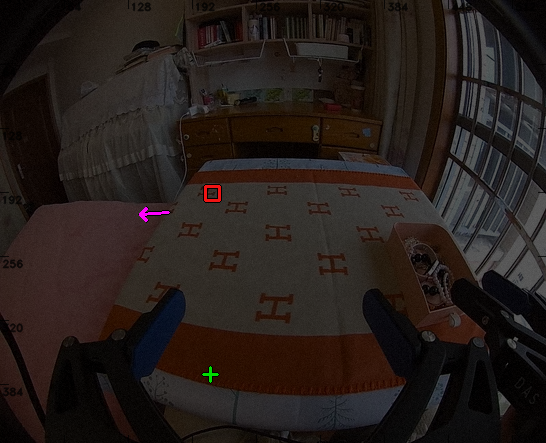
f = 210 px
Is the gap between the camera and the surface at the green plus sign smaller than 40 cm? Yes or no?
Yes
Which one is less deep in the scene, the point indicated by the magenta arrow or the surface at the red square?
surface at the red square
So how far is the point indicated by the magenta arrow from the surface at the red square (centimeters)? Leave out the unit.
39.2
